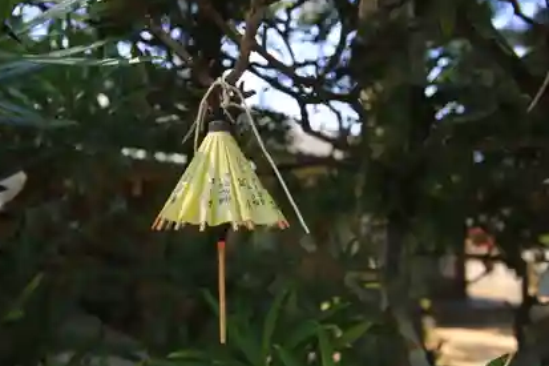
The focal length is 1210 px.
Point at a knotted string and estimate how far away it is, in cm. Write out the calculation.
Location: (242, 105)
Edges: (208, 88), (310, 234)
Size in the image = sqrt((310 - 208)^2 + (234 - 88)^2) = 178 px
Physical size: about 11.7 cm
Depth = focal length * physical size / size in the image = 1210 * 11.7 / 178 = 79.5 cm
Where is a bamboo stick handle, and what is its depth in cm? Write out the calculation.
Location: (222, 289)
Edges: (221, 241), (222, 344)
Size in the image = sqrt((222 - 221)^2 + (344 - 241)^2) = 103 px
Physical size: about 6.6 cm
Depth = focal length * physical size / size in the image = 1210 * 6.6 / 103 = 77.5 cm
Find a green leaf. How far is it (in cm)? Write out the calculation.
Location: (79, 61)
Edges: (21, 60), (148, 59)
Size in the image = sqrt((148 - 21)^2 + (60 - 59)^2) = 127 px
Physical size: about 8.7 cm
Depth = focal length * physical size / size in the image = 1210 * 8.7 / 127 = 82.9 cm
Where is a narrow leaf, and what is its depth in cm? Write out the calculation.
Location: (271, 322)
Edges: (262, 356), (282, 290)
Size in the image = sqrt((282 - 262)^2 + (356 - 290)^2) = 69 px
Physical size: about 5.2 cm
Depth = focal length * physical size / size in the image = 1210 * 5.2 / 69 = 91.2 cm
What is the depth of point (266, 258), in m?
0.98
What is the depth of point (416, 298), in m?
0.95
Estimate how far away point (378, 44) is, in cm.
91.8
